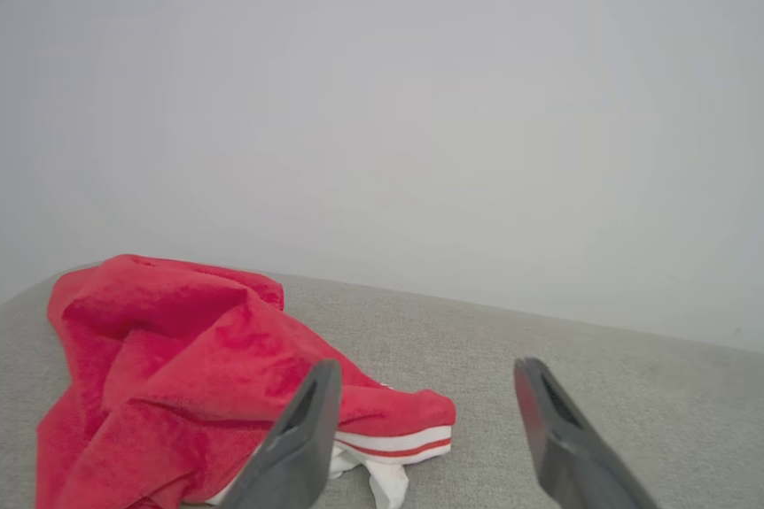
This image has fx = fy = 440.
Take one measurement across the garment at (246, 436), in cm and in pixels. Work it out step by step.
True size ≈ 23.3 cm
Edges: (41, 422), (447, 450)
Size in pixels = √((447 − 41)² + (450 − 422)²) = 407 px
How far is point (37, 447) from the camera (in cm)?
22.9
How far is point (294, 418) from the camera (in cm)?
8.7
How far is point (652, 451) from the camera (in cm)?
30.9
